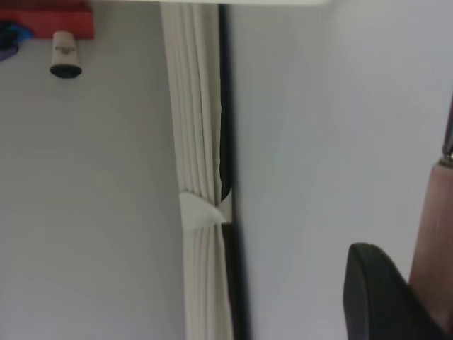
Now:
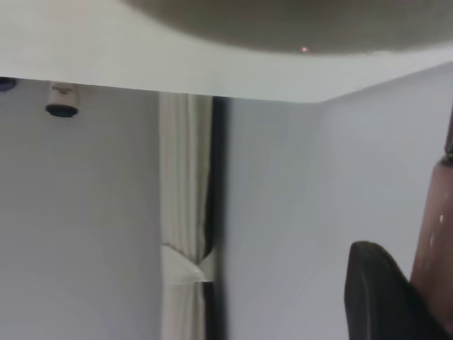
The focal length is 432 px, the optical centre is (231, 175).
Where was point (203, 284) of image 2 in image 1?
[222, 225]
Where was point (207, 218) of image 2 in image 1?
[220, 161]
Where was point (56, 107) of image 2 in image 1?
[60, 67]
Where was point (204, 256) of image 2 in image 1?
[221, 198]
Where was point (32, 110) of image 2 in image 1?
[37, 73]
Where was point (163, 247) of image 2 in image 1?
[181, 194]
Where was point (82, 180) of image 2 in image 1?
[94, 140]
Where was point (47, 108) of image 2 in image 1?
[51, 69]
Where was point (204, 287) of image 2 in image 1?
[223, 229]
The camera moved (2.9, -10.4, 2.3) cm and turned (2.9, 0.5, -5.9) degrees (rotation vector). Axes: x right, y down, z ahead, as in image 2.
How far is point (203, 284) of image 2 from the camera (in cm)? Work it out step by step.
Match in image 1: (222, 225)
Lens distortion: small
Corrected for the turn = (222, 225) rotated by (-2.9, -0.5, 5.9) degrees = (212, 246)
Parallax in y = 246 - 284 = -38 px
Pixels from centre = 246 - 175 = 71 px
Depth = (focal length * move down - pixels from centre * move ahead) / parallax = (432 * (-10.4) - 71 * 2.3) / (-38) = (-4492.8 - 163.3) / (-38) = -4656.1 / (-38) = 122.5 cm
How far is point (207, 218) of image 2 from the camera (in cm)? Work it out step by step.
Match in image 1: (220, 161)
Lens distortion: small
Corrected for the turn = (220, 161) rotated by (-2.9, -0.5, 5.9) degrees = (217, 182)
Parallax in y = 182 - 218 = -36 px
Pixels from centre = 182 - 175 = 7 px
Depth = (focal length * move down - pixels from centre * move ahead) / parallax = (432 * (-10.4) - 7 * 2.3) / (-36) = (-4492.8 - 16.1) / (-36) = -4508.9 / (-36) = 125.2 cm
